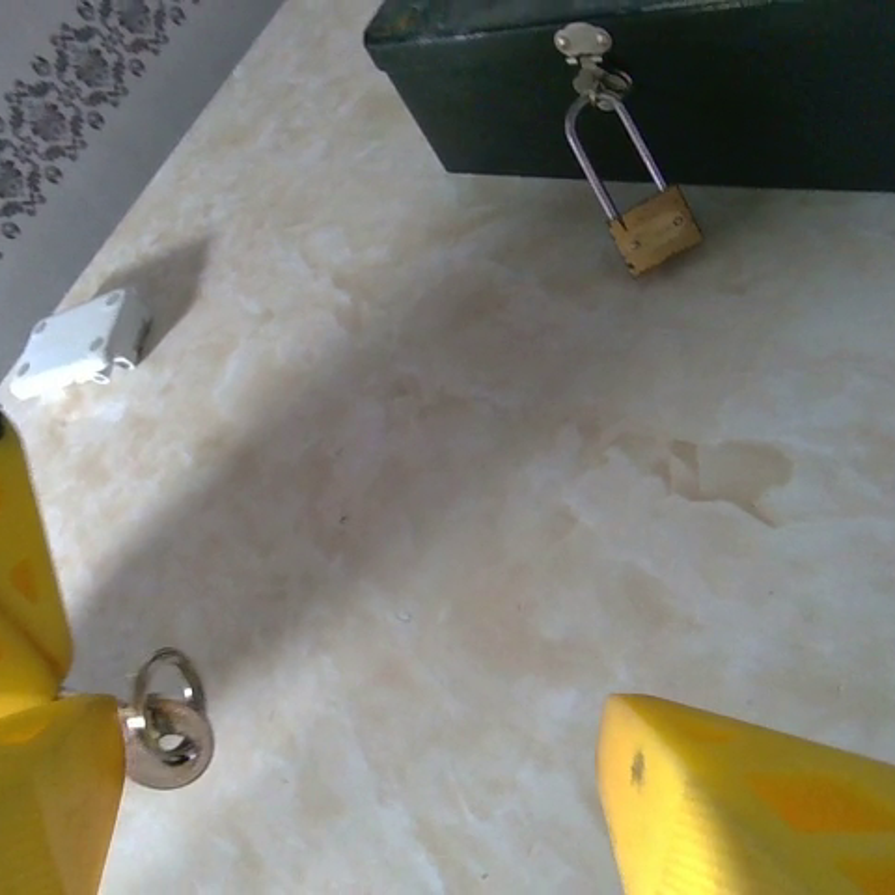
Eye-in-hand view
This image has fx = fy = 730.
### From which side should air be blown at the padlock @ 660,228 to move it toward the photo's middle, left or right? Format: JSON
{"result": "right"}

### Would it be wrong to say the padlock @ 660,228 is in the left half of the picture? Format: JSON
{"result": "yes"}

